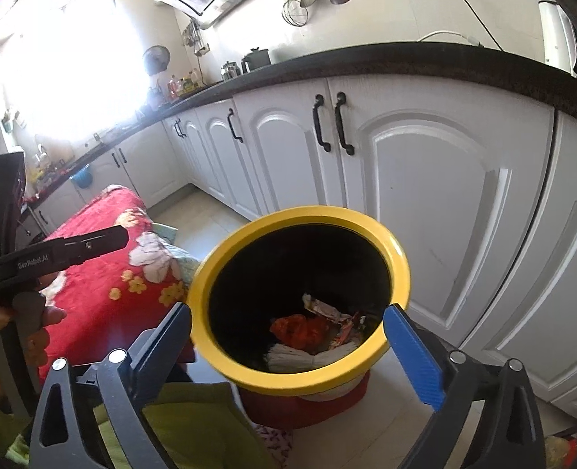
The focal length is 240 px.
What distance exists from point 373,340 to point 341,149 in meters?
0.382

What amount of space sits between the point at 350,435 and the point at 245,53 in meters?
1.915

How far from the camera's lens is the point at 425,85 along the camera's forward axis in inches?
9.75

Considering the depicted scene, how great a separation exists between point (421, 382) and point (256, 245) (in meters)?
0.327

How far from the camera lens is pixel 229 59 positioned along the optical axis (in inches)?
53.69

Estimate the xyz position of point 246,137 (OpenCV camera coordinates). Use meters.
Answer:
(-0.138, -0.319, 0.734)

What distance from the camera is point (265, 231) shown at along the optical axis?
37.5 cm

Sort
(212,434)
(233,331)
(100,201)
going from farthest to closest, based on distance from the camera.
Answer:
(100,201) > (233,331) > (212,434)

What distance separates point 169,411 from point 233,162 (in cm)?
88.4

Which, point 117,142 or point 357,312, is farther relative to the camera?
point 117,142

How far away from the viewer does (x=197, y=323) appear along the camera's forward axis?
250 mm

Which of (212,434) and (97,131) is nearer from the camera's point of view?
(212,434)

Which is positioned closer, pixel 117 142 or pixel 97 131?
pixel 117 142

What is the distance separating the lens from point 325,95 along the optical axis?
0.403m

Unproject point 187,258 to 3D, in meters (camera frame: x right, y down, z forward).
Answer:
(-0.148, 0.035, 0.330)

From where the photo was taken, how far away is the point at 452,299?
419 mm

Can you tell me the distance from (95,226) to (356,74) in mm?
636

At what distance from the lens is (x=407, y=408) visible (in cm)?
44.6

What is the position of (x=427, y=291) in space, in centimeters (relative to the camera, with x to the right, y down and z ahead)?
(32.0, 13.0, 47.4)

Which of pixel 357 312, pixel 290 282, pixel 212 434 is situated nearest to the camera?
pixel 212 434

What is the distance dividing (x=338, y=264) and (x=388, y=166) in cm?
19.8

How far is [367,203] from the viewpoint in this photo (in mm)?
491

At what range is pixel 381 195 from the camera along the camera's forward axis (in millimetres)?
446
